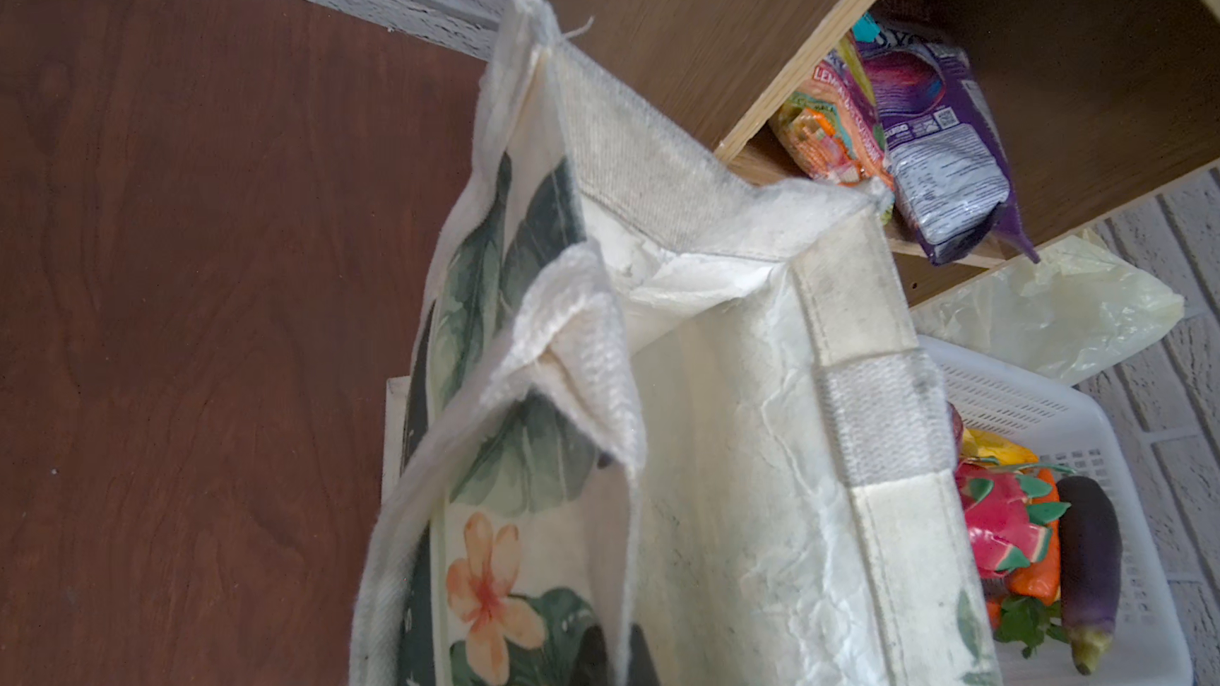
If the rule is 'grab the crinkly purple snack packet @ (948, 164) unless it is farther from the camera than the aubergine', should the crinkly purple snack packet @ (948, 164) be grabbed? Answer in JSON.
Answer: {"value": "yes"}
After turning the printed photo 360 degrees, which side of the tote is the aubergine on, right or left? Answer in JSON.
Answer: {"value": "right"}
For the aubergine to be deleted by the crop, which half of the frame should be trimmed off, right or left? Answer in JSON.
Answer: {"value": "right"}
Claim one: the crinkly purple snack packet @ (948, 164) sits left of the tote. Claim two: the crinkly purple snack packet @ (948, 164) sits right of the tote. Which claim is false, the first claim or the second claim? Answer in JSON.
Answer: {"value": "the first claim"}
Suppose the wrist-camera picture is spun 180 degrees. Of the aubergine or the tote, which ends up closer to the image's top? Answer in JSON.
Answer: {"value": "the aubergine"}
